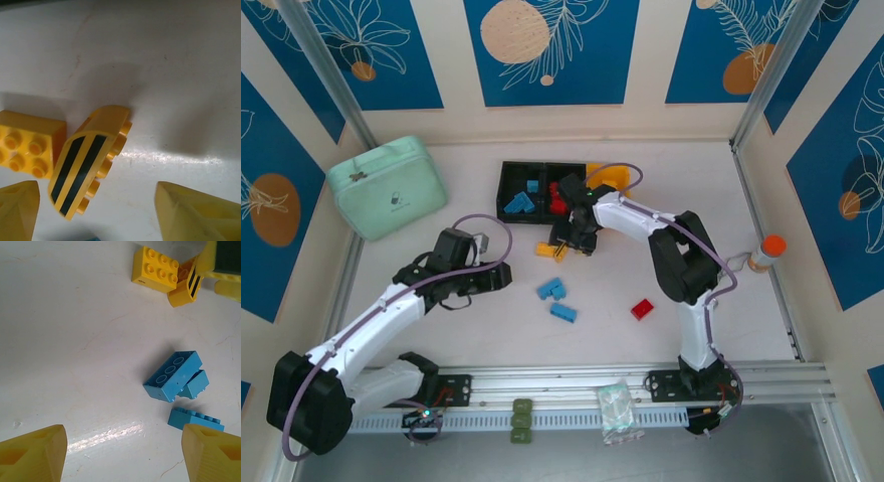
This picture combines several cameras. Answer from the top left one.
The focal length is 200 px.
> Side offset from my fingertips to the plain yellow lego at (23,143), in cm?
4.3 cm left
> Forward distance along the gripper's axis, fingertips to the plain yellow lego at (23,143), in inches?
approx. 1.1 in
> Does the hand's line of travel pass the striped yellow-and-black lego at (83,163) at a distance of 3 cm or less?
yes
